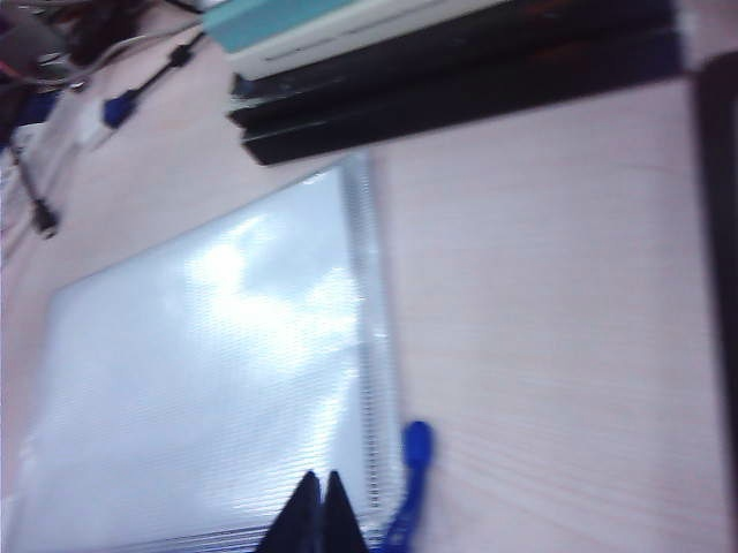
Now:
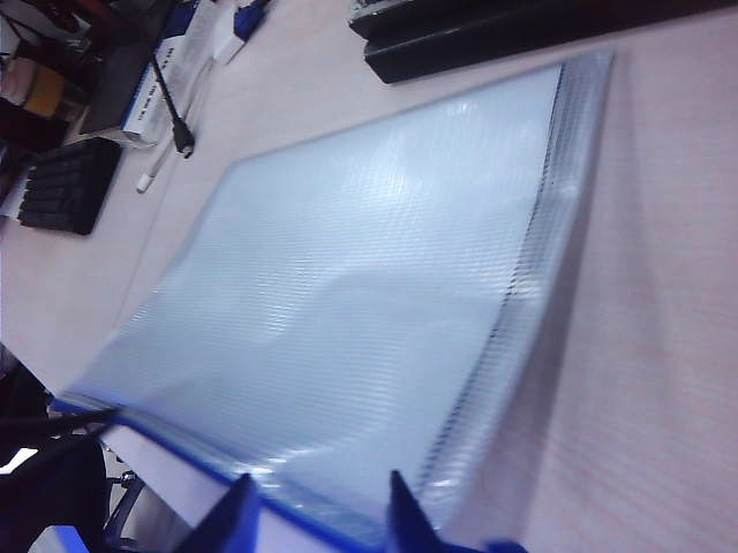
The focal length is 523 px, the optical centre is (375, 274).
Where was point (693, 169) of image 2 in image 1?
[509, 222]
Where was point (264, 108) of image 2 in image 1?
[138, 189]
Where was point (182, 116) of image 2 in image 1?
[42, 198]
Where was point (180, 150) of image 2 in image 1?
[39, 232]
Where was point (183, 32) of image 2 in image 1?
[43, 120]
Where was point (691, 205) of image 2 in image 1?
[511, 247]
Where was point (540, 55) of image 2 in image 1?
[392, 143]
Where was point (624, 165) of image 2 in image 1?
[462, 222]
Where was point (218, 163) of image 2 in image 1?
[86, 242]
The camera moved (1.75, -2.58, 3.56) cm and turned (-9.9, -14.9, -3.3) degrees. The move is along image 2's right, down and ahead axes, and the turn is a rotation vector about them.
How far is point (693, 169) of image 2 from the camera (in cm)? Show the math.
Same point in image 1: (509, 222)
Lens distortion: small
Corrected for the turn = (509, 222) rotated by (9.9, 14.9, 3.3) degrees = (682, 130)
Disparity in y = 130 - 169 = -39 px
Pixels from centre = 130 - 274 = -144 px
Depth = (focal length * move down - pixels from centre * move ahead) / disparity = (523 * (-2.58) - (-144) * 3.56) / (-39) = (-1349.34 - (-512.64)) / (-39) = -836.7 / (-39) = 21.5 cm
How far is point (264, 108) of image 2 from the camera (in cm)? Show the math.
Same point in image 1: (138, 189)
Lens distortion: small
Corrected for the turn = (138, 189) rotated by (9.9, 14.9, 3.3) degrees = (289, 93)
Disparity in x = 289 - 264 = 25 px
Pixels from centre = 289 - 375 = -86 px
Depth = (focal length * move right - pixels from centre * move ahead) / disparity = (523 * 1.75 - (-86) * 3.56) / 25 = (915.25 - (-306.16)) / 25 = 1221.41 / 25 = 48.9 cm
